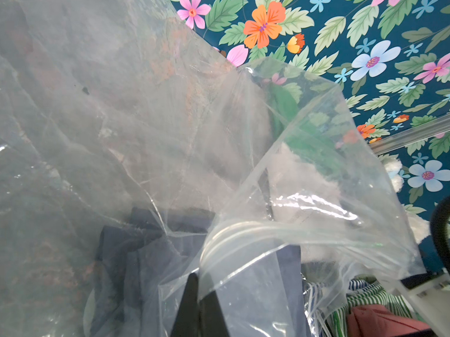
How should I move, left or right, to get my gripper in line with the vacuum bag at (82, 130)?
left
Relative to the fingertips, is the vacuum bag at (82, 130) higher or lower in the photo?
higher
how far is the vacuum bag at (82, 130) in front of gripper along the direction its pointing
110 millimeters
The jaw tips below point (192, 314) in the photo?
no
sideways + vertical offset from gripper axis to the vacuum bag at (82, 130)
108 millimeters left, 38 millimeters up
